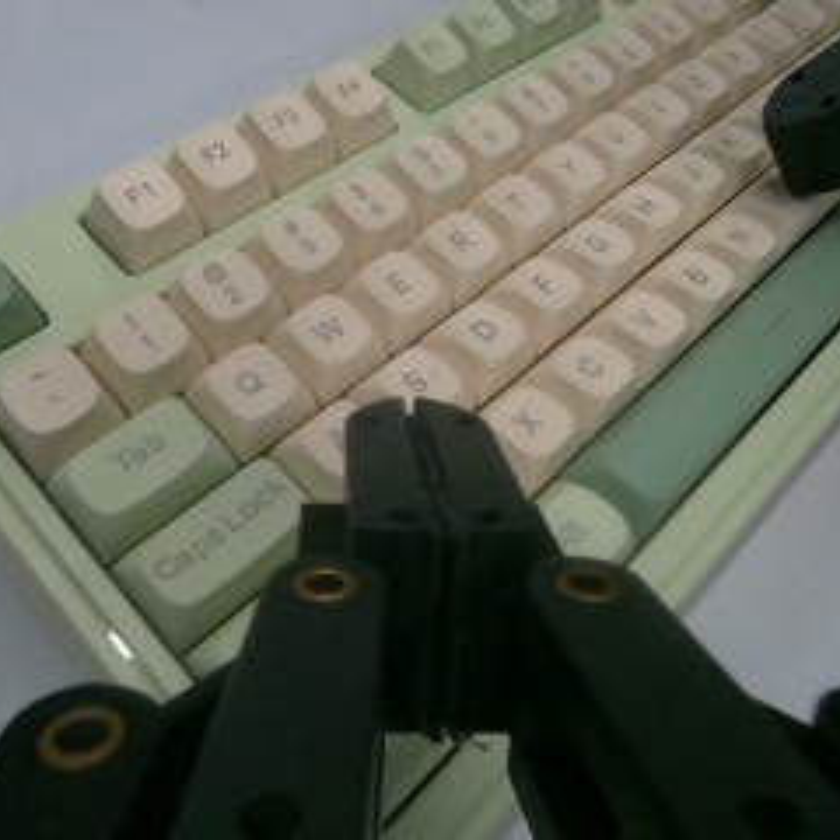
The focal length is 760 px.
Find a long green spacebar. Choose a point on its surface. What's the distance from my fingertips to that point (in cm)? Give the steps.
Where the fingertips would meet: at (398, 464), depth ≈ 11.2 cm
Long green spacebar: at (680, 425), depth ≈ 14.1 cm
Forward = object depth − fingertip depth = 14.1 − 11.2 = 2.9 cm
Right of the fingertips ≈ 5.6 cm
Down from the fingertips ≈ -0.6 cm
Total distance = √(forward² + right² + down²) = √(2.9² + 5.6² + (-0.6)²) = 6.3 cm
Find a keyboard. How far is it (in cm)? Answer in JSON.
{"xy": [484, 225], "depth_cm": 16.2}
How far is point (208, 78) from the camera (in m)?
0.234
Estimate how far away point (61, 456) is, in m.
0.126
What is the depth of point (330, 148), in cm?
17.1
